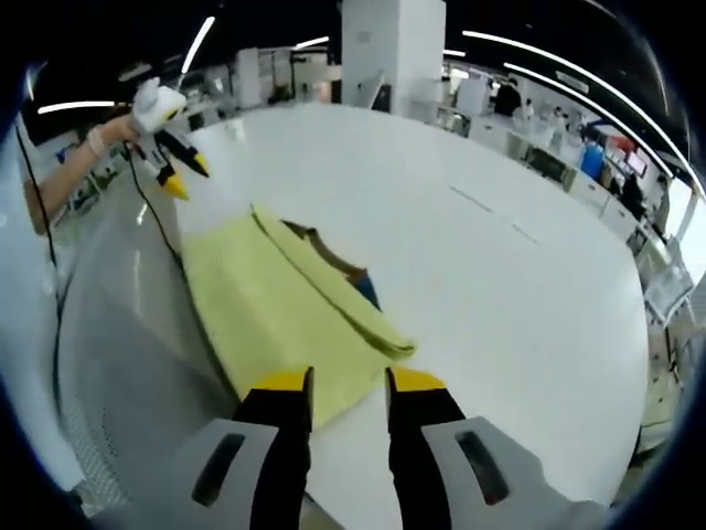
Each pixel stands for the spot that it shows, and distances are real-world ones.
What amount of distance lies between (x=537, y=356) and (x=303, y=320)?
12.23 inches

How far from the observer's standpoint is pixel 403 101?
226.2 centimetres

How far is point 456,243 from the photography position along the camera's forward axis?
14.53 inches

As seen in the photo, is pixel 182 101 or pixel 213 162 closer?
pixel 182 101

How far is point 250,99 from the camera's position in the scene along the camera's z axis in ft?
13.064

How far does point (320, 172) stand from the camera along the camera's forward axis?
541 millimetres

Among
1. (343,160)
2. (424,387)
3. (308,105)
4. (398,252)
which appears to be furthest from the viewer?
(308,105)

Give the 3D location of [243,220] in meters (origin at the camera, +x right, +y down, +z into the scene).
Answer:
(-0.195, -0.085, 0.397)

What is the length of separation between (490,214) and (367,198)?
0.274 metres

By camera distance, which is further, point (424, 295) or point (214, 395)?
point (424, 295)

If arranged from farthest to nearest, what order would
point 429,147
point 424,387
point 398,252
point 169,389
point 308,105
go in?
point 308,105 > point 429,147 > point 398,252 > point 169,389 > point 424,387

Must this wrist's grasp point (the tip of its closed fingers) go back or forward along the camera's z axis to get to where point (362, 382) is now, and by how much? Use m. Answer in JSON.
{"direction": "forward", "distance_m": 0.081}

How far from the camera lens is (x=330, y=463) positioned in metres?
0.158

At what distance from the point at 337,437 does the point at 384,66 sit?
3179 millimetres

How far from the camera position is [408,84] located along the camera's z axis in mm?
2140

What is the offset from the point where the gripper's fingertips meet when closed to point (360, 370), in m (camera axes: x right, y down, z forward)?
(0.000, 0.048, 0.090)

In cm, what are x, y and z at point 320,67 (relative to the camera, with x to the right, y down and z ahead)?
(-61.4, -429.1, 369.2)

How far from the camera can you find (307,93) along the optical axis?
413.9cm

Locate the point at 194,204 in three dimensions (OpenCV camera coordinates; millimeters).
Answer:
(-367, -147, 458)

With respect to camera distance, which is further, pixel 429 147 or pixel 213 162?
pixel 429 147

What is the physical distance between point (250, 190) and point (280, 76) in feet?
18.227

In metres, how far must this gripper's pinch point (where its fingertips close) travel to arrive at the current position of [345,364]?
0.105

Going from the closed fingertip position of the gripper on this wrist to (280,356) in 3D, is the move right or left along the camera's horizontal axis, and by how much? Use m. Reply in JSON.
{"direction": "left", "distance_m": 0.080}

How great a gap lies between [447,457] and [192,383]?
271mm

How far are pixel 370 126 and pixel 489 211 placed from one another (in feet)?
2.375

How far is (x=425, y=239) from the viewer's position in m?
0.373

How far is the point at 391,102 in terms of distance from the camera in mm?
2275
